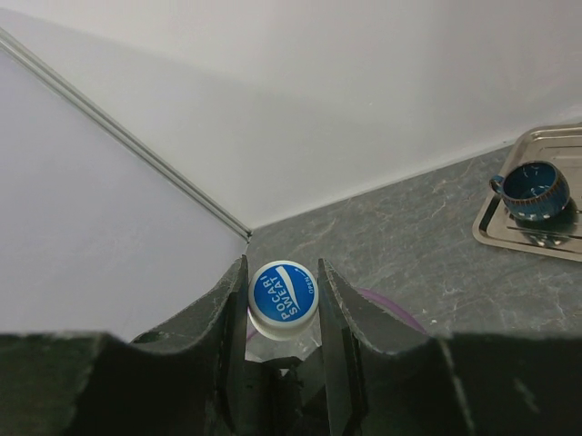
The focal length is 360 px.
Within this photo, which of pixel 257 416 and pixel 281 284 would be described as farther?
pixel 257 416

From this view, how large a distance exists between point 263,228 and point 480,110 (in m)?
0.677

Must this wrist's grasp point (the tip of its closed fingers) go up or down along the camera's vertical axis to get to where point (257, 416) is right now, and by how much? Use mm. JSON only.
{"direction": "down", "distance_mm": 145}

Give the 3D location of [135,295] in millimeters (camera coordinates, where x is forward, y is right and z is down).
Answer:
(902, -394, 196)

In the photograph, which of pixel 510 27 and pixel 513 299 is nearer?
pixel 513 299

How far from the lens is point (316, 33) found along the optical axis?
2.100 ft

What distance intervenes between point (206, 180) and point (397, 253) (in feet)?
1.998

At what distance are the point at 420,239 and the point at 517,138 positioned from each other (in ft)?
0.854

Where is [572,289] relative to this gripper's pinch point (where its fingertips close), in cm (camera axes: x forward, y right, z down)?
(32.0, 37.9, 7.3)

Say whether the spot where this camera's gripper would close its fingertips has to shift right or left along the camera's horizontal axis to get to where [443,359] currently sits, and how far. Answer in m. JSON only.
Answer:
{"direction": "right", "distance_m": 0.016}

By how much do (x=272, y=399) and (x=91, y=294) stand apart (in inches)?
26.62

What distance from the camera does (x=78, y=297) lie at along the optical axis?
808 mm

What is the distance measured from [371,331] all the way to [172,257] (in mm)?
995

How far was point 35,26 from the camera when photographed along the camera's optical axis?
0.784 metres

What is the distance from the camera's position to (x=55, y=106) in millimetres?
872

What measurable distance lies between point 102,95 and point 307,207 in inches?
24.02

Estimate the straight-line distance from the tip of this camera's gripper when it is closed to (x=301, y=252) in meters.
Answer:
0.771

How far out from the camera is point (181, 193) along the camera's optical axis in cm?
107.7

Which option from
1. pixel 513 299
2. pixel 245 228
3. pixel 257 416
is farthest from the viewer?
pixel 245 228

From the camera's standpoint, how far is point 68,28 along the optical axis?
76.5 centimetres

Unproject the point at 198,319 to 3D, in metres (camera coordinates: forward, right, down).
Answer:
(0.086, -0.022, 0.024)

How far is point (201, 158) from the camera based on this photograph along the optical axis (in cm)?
98.6

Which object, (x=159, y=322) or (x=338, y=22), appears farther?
(x=159, y=322)

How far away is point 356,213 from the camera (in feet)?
2.842

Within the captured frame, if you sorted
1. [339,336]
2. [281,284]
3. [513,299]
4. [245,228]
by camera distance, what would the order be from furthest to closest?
[245,228] > [513,299] > [281,284] > [339,336]

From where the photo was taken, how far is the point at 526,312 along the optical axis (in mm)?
489

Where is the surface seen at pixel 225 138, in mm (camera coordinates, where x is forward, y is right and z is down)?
(904, -164, -204)
